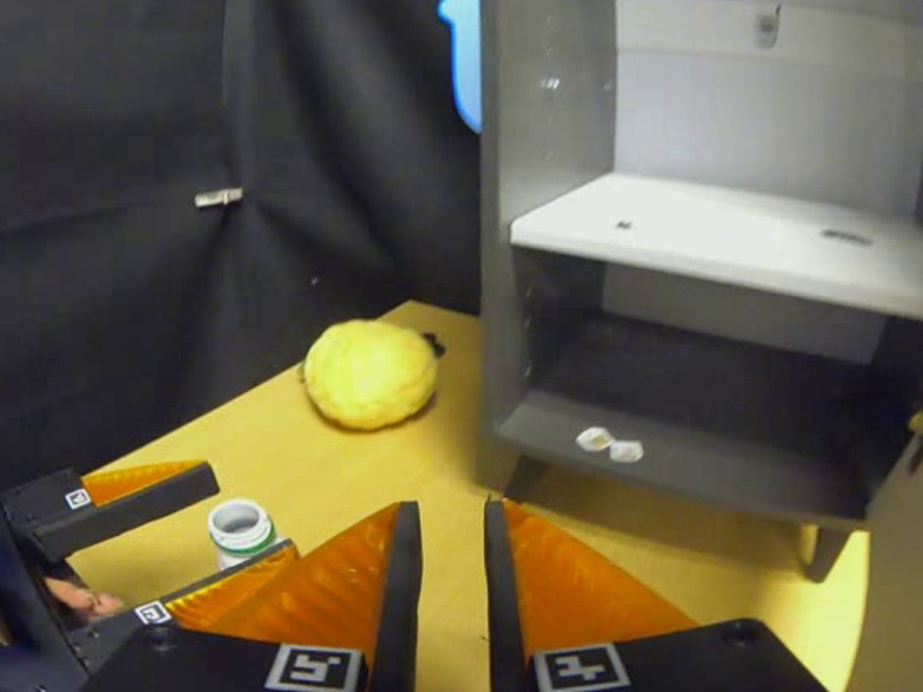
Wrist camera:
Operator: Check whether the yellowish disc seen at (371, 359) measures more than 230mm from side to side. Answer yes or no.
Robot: no
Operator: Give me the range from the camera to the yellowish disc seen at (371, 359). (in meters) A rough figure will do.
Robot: 0.56m
